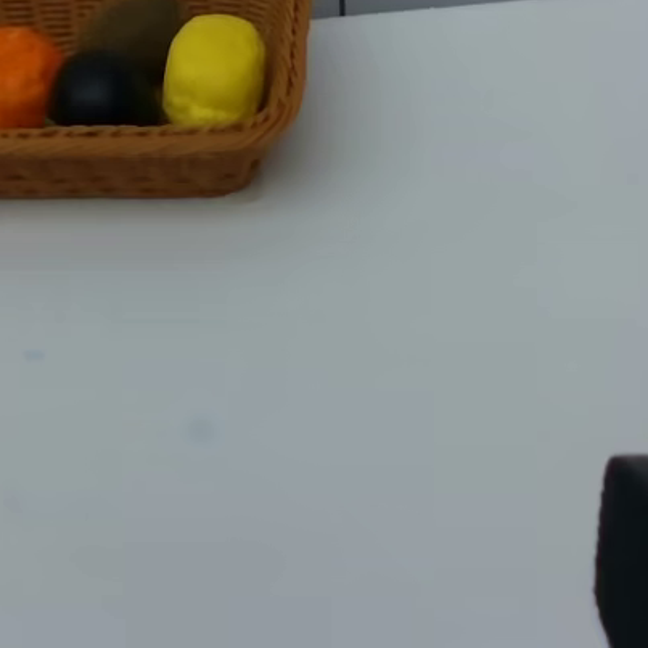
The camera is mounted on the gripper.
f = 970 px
[request] From the jaws, how far left or right is the tan basket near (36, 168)? Answer in centimeters.
[reply] 10.7 centimetres to the left.
[request] How much reach is still needed along the approach axis to get level with the tan basket? Answer in centimeters.
[reply] 41.8 centimetres.
